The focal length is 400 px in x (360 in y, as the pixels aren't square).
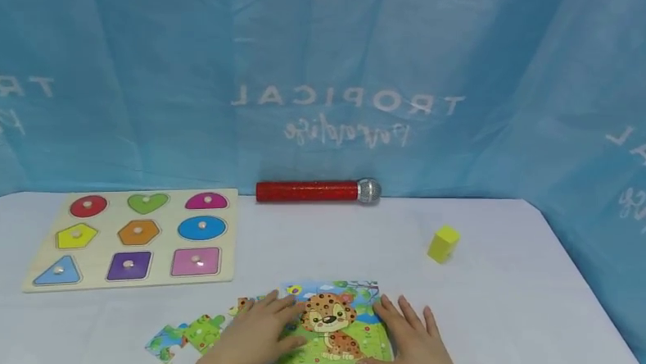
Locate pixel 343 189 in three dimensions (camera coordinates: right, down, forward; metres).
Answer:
(0.038, 0.015, 0.742)

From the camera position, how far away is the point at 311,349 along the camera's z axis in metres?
0.514

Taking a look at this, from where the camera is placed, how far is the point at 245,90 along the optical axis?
61.6 centimetres

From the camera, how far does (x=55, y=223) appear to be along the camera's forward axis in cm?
65.0

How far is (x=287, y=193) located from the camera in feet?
2.386

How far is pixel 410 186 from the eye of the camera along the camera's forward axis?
2.559ft

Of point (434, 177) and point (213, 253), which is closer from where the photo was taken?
point (213, 253)

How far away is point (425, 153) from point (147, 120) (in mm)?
475

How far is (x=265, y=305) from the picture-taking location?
0.513 meters

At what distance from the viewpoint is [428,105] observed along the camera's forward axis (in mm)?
645

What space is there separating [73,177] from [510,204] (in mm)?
831

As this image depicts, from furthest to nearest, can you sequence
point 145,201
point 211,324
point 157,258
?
1. point 145,201
2. point 157,258
3. point 211,324

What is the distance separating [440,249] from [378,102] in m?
0.282

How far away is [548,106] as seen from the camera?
2.154ft

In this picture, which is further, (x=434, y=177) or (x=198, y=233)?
(x=434, y=177)

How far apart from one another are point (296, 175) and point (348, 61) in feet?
0.824

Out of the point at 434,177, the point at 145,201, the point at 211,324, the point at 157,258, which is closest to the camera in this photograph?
the point at 211,324

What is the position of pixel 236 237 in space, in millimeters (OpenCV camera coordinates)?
(-145, 103, 658)

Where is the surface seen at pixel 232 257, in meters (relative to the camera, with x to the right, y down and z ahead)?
(-0.145, 0.134, 0.626)

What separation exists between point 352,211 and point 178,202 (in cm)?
31.4

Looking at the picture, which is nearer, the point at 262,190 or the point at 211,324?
the point at 211,324

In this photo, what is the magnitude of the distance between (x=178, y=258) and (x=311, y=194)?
10.29 inches

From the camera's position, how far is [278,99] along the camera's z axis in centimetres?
63.8
